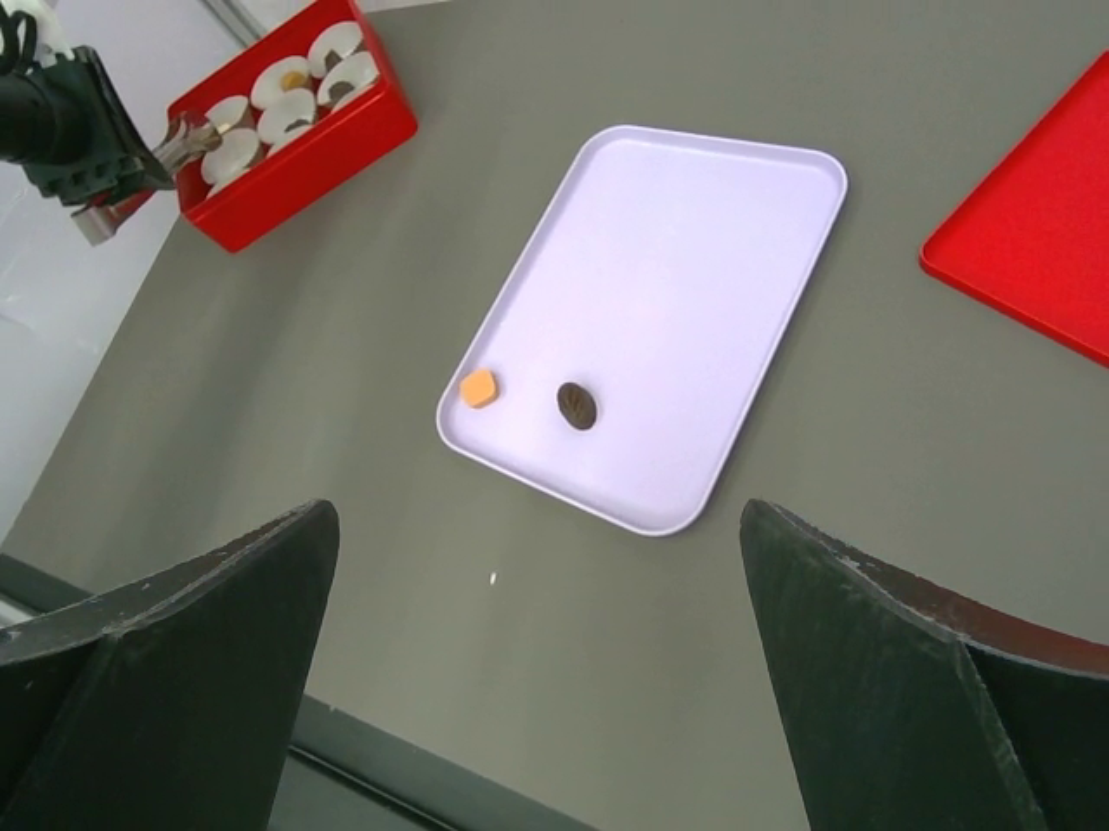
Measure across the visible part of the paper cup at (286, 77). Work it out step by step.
Actual size ~ 7.7 cm
Opposite edges: (250, 96), (309, 66)
Apparent size = sqrt((309 - 250)**2 + (96 - 66)**2) = 66 px
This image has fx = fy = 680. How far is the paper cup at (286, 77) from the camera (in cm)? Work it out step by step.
Distance from the camera = focal length * actual size / apparent size = 680 * 7.7 / 66 = 79.3 cm
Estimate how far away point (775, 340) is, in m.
0.45
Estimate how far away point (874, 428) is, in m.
0.41
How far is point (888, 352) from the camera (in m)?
0.43
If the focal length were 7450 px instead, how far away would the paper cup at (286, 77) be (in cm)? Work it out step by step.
Distance from the camera = focal length * actual size / apparent size = 7450 * 7.7 / 66 = 869.2 cm
